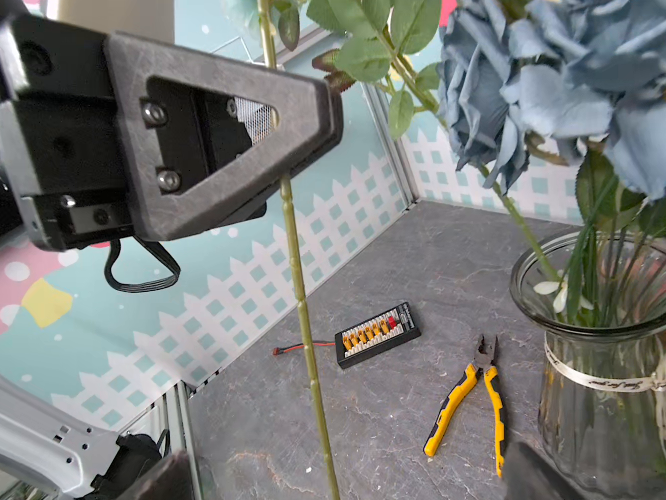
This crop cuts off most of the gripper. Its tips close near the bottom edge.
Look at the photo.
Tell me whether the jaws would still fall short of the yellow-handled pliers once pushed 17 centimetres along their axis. yes
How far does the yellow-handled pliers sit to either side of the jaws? 18.2 centimetres to the right
